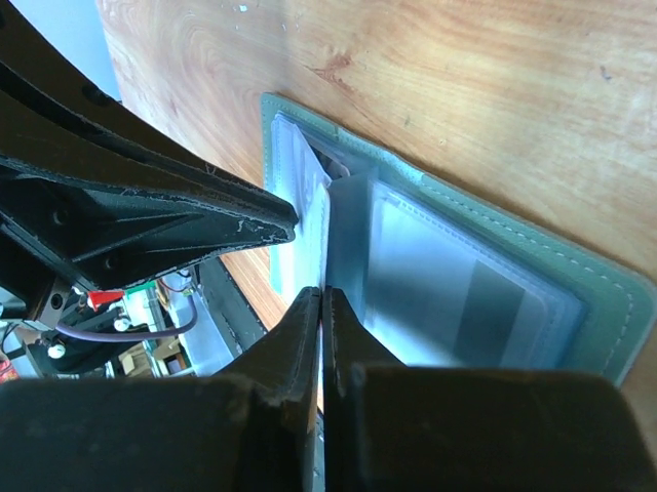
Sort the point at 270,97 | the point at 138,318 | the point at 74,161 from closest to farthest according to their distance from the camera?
the point at 74,161 < the point at 270,97 < the point at 138,318

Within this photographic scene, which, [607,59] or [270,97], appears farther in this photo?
[270,97]

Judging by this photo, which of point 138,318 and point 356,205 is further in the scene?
point 138,318

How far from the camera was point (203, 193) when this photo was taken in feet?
0.48

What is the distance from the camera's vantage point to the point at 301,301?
0.12m

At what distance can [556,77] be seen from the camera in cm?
8.0

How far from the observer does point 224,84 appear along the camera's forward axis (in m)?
0.24

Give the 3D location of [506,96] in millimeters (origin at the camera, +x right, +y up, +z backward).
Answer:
(36, 31, -90)

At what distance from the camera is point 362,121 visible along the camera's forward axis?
0.446ft

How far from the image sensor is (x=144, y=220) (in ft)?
0.51

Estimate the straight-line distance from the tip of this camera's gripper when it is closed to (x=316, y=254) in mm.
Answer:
15

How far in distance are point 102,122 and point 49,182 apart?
0.087 feet

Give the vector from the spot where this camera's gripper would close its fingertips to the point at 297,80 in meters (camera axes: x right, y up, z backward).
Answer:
(-0.003, 0.079, -0.015)

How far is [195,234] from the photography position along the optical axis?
16.5cm

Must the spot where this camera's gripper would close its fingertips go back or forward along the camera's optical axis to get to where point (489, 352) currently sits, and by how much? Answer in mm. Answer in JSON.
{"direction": "back", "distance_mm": 36}

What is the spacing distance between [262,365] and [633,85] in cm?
7.7

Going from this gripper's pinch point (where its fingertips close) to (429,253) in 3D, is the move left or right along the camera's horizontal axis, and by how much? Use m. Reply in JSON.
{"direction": "right", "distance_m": 0.037}

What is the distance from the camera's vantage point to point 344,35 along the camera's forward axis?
5.14 inches

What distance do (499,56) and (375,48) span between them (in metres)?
0.04

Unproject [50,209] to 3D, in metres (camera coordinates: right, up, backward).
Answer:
(-0.092, 0.012, -0.143)

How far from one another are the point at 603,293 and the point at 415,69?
6.7 centimetres

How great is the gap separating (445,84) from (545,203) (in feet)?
0.12

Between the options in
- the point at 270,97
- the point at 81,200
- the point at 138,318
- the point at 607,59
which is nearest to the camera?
the point at 607,59

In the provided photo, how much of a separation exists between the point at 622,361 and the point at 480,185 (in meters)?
0.05

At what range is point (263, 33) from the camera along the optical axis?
0.18 m

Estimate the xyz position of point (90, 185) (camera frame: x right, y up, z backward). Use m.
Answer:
(-0.070, 0.018, -0.128)
